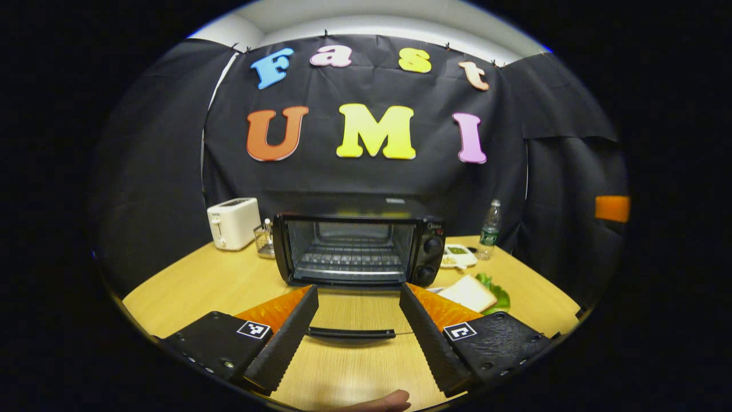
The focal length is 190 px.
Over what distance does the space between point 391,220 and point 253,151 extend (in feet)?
2.35

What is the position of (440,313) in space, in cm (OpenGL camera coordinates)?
(4.7, -7.2, -8.7)

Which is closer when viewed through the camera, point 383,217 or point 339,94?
point 383,217

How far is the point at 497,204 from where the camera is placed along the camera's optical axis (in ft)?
1.38

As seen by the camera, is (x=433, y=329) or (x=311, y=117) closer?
(x=433, y=329)

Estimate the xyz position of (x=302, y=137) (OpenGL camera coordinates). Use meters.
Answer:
(-0.250, 0.340, -0.672)

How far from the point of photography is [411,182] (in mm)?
710

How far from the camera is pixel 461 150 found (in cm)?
67.7

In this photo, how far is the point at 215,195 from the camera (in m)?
0.69

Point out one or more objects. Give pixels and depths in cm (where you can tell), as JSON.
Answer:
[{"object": "black electric oven", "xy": [355, 249], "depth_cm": 47.1}, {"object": "water bottle", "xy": [490, 229]}, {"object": "sectioned snack dish", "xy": [457, 256], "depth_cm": 45.9}, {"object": "white toaster", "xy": [233, 222], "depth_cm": 44.1}, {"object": "door handle", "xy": [350, 333], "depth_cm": 20.9}, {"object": "wooden table", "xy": [194, 286]}]

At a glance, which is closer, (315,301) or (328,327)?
(315,301)

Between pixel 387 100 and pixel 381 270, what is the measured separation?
2.465ft

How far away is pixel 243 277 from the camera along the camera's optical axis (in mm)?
345

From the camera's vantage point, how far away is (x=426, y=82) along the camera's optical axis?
2.063 ft

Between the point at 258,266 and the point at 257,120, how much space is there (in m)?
0.70

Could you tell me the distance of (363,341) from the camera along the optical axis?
0.20 meters

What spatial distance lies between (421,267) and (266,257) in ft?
1.34

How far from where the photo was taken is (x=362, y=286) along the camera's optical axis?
1.104 ft
